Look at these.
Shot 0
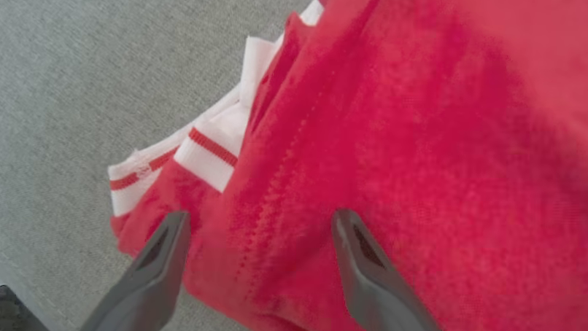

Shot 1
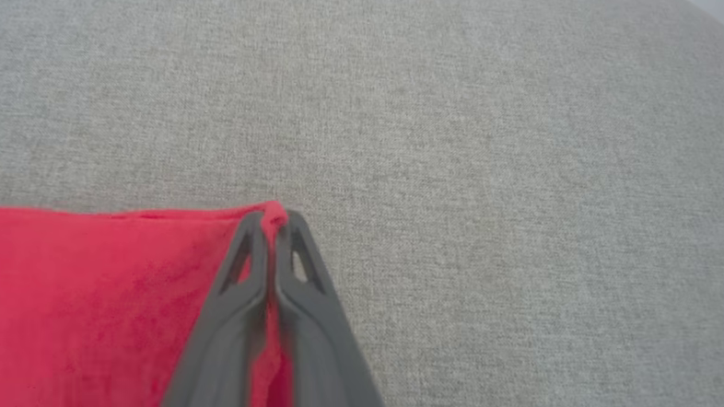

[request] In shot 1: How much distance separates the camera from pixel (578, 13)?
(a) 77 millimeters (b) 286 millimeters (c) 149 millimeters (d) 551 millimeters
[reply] (b)
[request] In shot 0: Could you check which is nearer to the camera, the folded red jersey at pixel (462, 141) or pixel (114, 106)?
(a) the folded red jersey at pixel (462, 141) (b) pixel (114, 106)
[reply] (a)
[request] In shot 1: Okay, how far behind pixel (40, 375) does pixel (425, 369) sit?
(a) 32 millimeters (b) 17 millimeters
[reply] (a)
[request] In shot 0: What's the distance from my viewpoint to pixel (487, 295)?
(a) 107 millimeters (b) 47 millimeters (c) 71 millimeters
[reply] (a)
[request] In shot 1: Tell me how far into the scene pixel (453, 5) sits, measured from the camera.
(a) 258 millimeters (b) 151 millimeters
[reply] (a)
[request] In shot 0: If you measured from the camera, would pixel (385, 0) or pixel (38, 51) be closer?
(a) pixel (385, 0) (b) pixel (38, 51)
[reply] (a)
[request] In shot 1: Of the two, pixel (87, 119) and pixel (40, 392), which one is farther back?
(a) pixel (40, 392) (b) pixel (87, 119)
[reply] (b)
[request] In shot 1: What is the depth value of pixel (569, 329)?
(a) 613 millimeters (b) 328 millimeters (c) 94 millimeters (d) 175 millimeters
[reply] (d)
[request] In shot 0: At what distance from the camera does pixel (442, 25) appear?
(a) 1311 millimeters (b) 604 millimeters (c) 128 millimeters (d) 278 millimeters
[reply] (c)
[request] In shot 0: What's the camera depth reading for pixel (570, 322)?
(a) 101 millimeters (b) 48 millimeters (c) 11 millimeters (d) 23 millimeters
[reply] (a)
